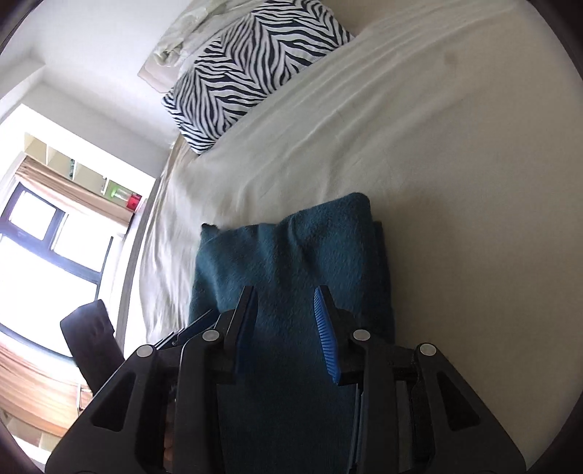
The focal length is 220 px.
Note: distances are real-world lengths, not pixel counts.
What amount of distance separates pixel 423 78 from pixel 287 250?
240 mm

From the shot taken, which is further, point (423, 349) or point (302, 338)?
point (302, 338)

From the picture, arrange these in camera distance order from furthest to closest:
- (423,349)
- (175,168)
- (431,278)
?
(175,168) → (431,278) → (423,349)

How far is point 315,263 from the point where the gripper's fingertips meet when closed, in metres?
0.040

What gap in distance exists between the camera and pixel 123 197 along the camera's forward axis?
6.388ft

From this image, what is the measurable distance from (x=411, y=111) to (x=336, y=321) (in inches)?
8.04

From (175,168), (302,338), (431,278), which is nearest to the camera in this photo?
(431,278)

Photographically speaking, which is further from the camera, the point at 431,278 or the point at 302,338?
the point at 302,338

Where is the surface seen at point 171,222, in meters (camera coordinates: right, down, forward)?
(-0.306, -0.027, 0.550)

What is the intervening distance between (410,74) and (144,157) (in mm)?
2182

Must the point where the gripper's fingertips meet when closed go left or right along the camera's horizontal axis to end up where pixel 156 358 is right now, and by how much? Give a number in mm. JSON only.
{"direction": "left", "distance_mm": 49}

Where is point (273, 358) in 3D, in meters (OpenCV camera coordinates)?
(-0.008, 0.092, 0.144)

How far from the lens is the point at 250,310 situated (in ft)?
0.330

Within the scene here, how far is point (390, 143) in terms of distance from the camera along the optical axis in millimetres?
178

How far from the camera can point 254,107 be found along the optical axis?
19.57 inches

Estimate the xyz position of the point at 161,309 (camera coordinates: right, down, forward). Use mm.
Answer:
(-252, 158, 392)

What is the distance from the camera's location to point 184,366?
59 mm

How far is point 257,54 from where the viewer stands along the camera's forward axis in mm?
420

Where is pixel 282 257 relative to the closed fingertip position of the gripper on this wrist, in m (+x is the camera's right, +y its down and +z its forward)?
(-0.003, -0.016, 0.051)

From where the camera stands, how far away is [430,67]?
0.163 meters

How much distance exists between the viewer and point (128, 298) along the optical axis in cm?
116.2

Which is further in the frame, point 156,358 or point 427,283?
point 427,283

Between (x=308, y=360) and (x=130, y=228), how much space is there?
7.710 feet

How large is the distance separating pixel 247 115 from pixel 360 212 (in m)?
0.472

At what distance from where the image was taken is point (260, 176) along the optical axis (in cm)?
30.8

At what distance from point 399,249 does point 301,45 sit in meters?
0.498

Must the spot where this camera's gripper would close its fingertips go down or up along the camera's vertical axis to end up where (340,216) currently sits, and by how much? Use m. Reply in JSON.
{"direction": "up", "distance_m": 0.047}
